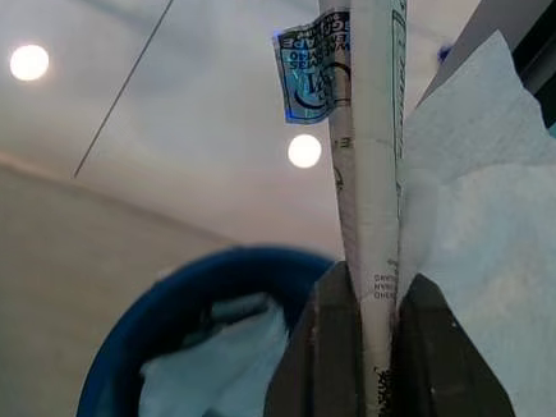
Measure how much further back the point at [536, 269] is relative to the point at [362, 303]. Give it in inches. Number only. 1.7
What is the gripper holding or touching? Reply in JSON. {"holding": "long whitish printed wrapper"}
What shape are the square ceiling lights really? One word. Round
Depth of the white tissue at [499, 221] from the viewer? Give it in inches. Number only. 4.9
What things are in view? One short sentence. A printed whitish wrapper in dark gripper fingers, a blue round container with pale crumpled material inside, a pale tissue-like sheet, and round lights.
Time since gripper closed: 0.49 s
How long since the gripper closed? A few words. 0.49 s
